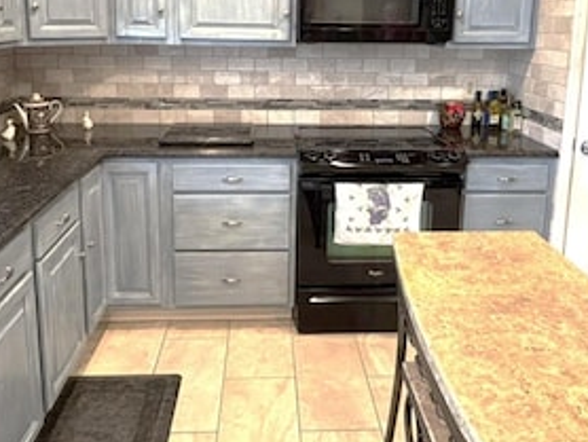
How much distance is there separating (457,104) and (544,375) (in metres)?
2.32

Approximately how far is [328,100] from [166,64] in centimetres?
99

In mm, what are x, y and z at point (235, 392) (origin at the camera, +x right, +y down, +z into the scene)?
(-254, 713, 2668)

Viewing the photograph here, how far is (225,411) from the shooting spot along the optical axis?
2553 mm

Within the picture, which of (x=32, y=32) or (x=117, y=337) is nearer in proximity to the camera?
(x=32, y=32)

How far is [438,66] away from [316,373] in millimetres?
1845

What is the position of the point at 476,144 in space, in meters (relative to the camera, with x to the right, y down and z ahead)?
(0.98, -0.43, 2.97)

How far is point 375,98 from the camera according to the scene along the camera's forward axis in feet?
10.9

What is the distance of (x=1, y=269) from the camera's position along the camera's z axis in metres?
1.80

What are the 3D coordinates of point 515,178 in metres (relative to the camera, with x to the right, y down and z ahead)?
(1.14, -0.24, 2.90)

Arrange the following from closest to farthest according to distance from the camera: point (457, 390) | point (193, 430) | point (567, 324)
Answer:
point (457, 390)
point (567, 324)
point (193, 430)

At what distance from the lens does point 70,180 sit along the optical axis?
2.29 meters

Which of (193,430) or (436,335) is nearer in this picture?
(436,335)

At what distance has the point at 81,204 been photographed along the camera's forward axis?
254 cm

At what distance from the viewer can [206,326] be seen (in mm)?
3165

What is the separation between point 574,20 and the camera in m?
2.58

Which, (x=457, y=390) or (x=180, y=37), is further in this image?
(x=180, y=37)

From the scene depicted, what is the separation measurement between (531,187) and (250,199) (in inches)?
57.1

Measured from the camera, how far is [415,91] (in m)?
3.31

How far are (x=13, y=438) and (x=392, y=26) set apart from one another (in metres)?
2.38

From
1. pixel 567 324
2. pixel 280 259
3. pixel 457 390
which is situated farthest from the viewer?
pixel 280 259

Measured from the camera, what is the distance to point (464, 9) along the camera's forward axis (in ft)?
9.45

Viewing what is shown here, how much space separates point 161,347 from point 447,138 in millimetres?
1846
